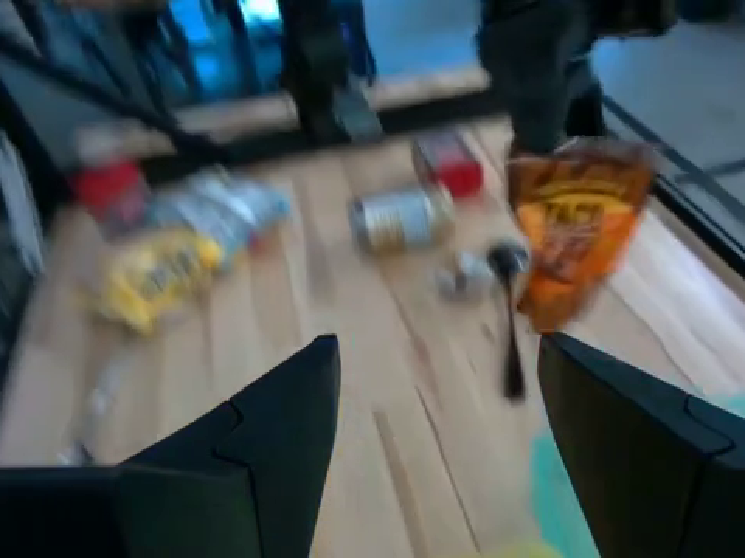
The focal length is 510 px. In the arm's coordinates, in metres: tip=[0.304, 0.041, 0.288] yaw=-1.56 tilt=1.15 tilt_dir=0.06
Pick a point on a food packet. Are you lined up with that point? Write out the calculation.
Food packet: at (579, 188)
Spot straight below the gripper: below the image
Gap right in the image ≈ 0.065 m
Gap up in the image ≈ 0.134 m
Image right, in the arm's axes = (cos(yaw), sin(yaw)) = (cos(-1.56), sin(-1.56)) = (0.011, -1.000)
Image up, in the arm's axes = (-sin(yaw), cos(yaw)) = (1.000, 0.011)
Move = gap right × image right + gap up × image up = 0.065 × (0.011, -1.000) + 0.134 × (1.000, 0.011) = (0.135, -0.064) m
Goal = tip + move = (0.304, 0.041) + (0.135, -0.064) = (0.439, -0.023) m
Distance to move = √(0.135² + (-0.064)²) = 0.149 m
Lined up (within 0.02 m)? 0.149 ≥ 0.02, so no
